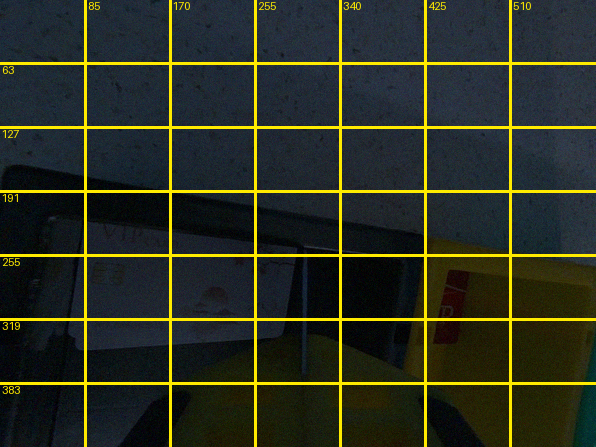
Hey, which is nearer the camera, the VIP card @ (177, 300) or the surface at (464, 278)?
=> the VIP card @ (177, 300)
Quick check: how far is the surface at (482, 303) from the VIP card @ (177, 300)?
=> 17.9 cm
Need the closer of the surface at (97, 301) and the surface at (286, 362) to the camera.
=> the surface at (286, 362)
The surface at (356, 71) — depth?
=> 19.8 cm
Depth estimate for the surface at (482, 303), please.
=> 22.2 cm
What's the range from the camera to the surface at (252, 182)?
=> 17.8 cm
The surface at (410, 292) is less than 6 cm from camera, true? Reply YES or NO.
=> NO
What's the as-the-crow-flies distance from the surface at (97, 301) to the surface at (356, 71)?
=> 17.0 cm
